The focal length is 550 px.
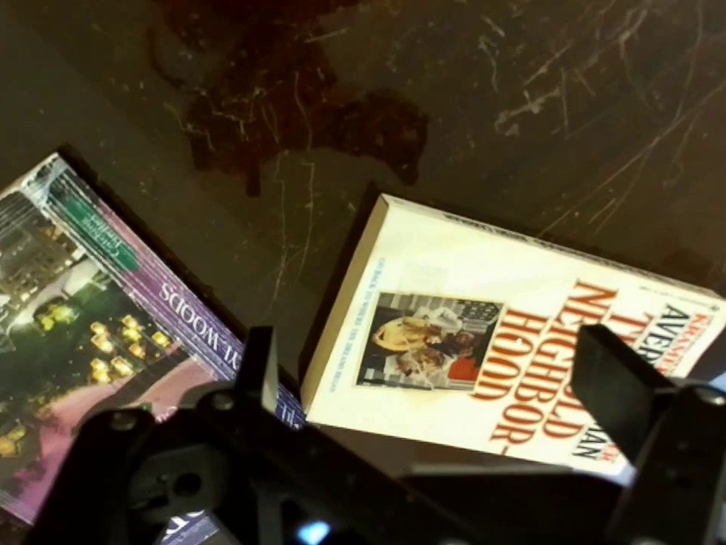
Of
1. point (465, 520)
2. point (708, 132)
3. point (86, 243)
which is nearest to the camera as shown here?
point (465, 520)

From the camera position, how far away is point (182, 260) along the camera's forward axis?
22.8cm

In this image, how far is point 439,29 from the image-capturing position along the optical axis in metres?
0.206

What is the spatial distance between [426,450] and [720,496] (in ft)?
0.749

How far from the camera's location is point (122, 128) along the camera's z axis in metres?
0.200

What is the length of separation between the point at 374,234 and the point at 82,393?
131mm

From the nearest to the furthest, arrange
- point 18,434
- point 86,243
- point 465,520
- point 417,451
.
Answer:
1. point 465,520
2. point 86,243
3. point 18,434
4. point 417,451

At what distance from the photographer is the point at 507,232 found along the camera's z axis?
0.243 metres

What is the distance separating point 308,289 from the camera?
0.246 meters

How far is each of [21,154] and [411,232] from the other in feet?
0.491

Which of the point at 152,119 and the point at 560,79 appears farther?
the point at 560,79

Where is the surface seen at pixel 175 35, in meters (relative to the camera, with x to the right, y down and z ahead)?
(-0.065, -0.083, 0.190)

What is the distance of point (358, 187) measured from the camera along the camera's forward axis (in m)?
0.228

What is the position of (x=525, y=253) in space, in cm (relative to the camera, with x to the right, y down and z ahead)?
(6.7, -0.8, 23.4)

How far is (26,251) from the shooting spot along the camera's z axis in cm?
18.4

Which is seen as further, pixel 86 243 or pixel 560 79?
pixel 560 79

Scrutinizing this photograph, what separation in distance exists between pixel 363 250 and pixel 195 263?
0.233ft

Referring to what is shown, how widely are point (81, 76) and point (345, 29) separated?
0.312 feet

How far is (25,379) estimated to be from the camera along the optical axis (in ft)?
0.667

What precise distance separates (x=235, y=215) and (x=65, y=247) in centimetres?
6.5

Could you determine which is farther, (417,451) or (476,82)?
(417,451)

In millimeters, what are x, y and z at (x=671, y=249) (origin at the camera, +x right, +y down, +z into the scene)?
(144, -11, 271)

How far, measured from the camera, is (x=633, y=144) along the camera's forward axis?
242 millimetres
